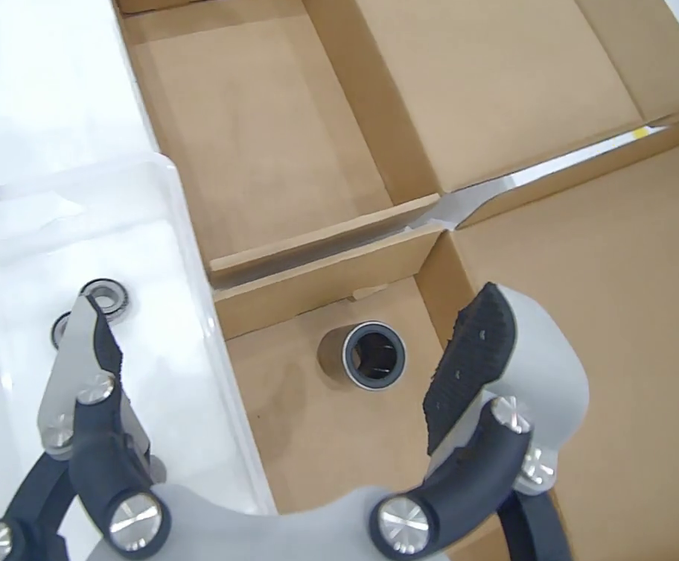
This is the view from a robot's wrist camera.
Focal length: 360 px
Give a pixel on a dark metal sleeve, and its distance along the optical axis in inches. -> (371, 357), 11.8 inches
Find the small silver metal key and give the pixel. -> I don't see a small silver metal key.
How much more distant than the surface at (83, 219) is the surface at (331, 492)? -> That's about 1.7 inches.
